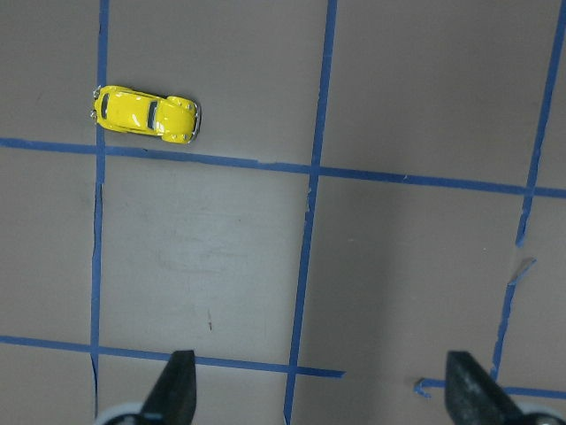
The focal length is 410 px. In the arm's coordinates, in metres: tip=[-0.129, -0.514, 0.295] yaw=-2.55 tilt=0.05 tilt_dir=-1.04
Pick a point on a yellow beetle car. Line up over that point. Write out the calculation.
Yellow beetle car: at (125, 110)
Spot straight below the gripper: (297, 247)
Offset right in the image ≈ -0.173 m
Offset up in the image ≈ 0.152 m
Image right, in the arm's axes = (cos(yaw), sin(yaw)) = (cos(-2.55), sin(-2.55)) = (-0.830, -0.558)
Image up, in the arm's axes = (-sin(yaw), cos(yaw)) = (0.558, -0.830)
Move = offset right × image right + offset up × image up = -0.173 × (-0.830, -0.558) + 0.152 × (0.558, -0.830) = (0.228, -0.030) m
Target = tip + move = (-0.129, -0.514) + (0.228, -0.030) = (0.099, -0.544) m
Distance to move = √(0.228² + (-0.030)²) = 0.230 m
Lined up to begin with (within 0.02 m)? 0.230 ≥ 0.02, so no
